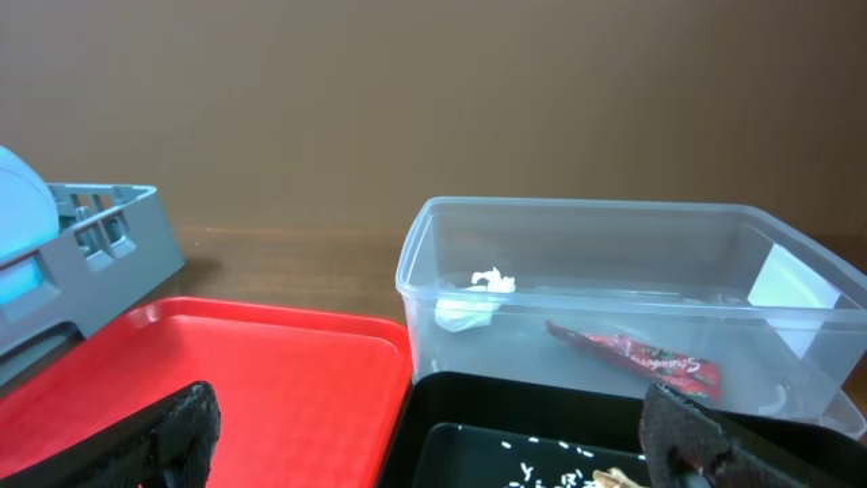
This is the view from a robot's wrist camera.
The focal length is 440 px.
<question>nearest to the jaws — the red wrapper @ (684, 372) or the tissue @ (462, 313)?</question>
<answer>the tissue</answer>
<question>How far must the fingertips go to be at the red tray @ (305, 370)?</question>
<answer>30.5 centimetres</answer>
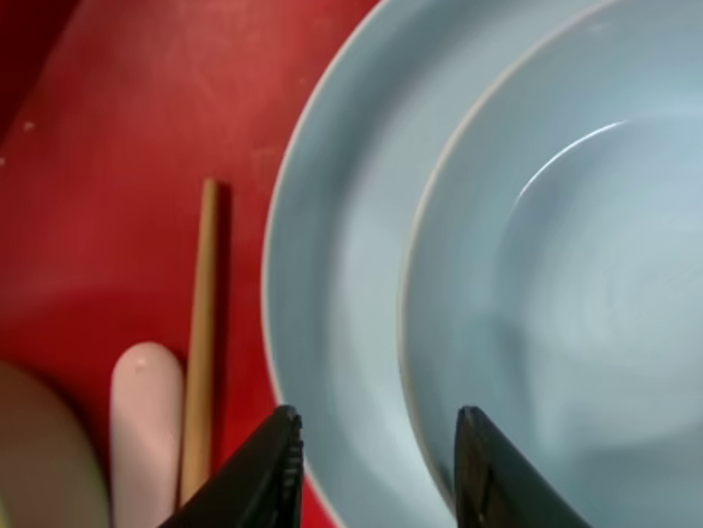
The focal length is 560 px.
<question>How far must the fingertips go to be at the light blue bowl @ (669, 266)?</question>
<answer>8.5 centimetres</answer>
